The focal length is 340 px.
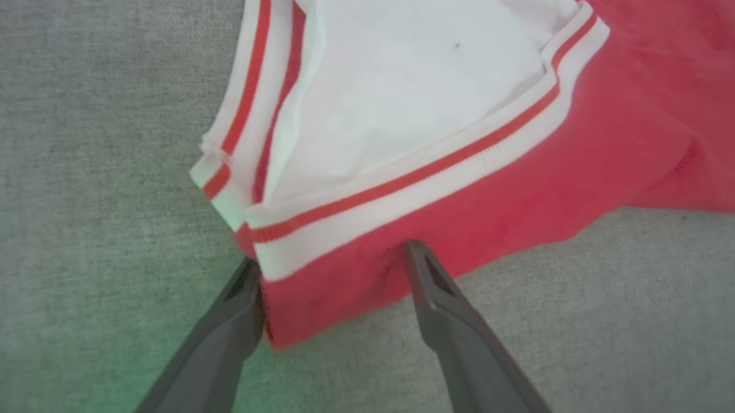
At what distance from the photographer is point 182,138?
0.090 meters

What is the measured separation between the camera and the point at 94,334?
78 mm

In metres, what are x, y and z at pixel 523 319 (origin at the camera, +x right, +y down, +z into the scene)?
(0.051, 0.037, 0.114)

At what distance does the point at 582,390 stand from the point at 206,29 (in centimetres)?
17.4

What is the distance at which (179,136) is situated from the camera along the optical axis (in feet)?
0.295

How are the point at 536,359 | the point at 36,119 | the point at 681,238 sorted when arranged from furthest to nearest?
the point at 681,238, the point at 536,359, the point at 36,119

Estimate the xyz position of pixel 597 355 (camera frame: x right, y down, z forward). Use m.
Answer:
(0.081, 0.053, 0.122)

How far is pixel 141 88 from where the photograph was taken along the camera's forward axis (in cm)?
8.9

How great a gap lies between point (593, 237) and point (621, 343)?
40 millimetres

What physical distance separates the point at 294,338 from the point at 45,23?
0.385 feet

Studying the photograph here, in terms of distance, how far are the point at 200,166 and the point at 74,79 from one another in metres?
0.044

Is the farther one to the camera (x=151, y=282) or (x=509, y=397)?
(x=151, y=282)

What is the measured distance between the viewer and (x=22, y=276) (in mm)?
75

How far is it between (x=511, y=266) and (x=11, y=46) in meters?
0.168

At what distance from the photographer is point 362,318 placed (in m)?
0.098

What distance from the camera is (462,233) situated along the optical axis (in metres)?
0.108

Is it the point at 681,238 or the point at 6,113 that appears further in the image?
the point at 681,238

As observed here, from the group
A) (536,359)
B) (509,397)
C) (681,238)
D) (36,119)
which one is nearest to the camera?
(509,397)

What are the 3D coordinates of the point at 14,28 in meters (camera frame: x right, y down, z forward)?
(-0.103, -0.052, 0.083)

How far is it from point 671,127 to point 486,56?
8.9 cm

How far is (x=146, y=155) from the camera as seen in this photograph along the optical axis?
87mm

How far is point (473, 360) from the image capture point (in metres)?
0.066
